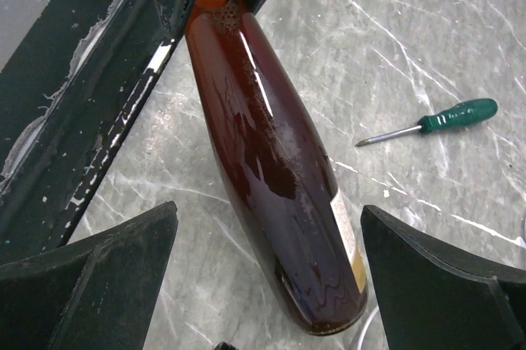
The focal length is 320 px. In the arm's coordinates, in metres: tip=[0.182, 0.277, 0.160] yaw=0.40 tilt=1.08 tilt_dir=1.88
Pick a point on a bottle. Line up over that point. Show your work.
Bottle: pixel (274, 165)
Spot straight below the gripper: (258, 218)
Gap right in the image ~ 0.006 m
Gap up in the image ~ 0.028 m
Image right, in the arm's axes = (cos(yaw), sin(yaw)) = (cos(0.40), sin(0.40)) = (0.921, 0.389)
Image up, in the arm's axes = (-sin(yaw), cos(yaw)) = (-0.389, 0.921)
Move = gap right * image right + gap up * image up = 0.006 * (0.921, 0.389) + 0.028 * (-0.389, 0.921) = (-0.005, 0.028) m
Target = tip + move = (0.182, 0.277) + (-0.005, 0.028) = (0.177, 0.305) m
Length of the move = sqrt((-0.005)**2 + 0.028**2) = 0.028 m
Already lined up (within 0.02 m)? 0.028 >= 0.02, so no
